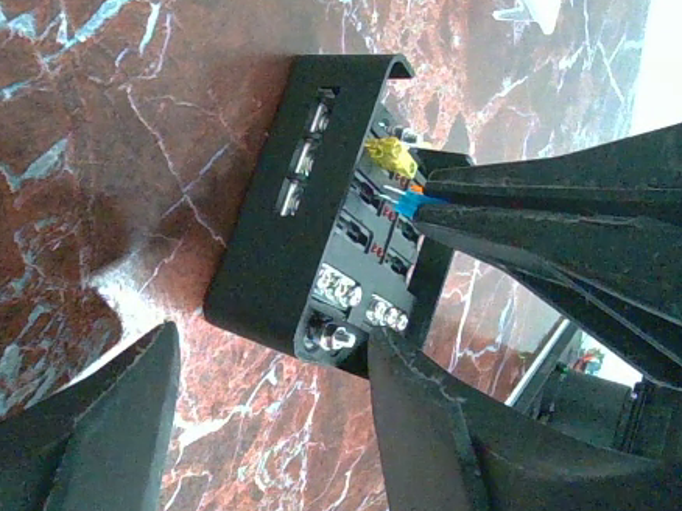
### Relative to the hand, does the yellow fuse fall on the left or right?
Right

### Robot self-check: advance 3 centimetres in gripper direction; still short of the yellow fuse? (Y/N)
Y

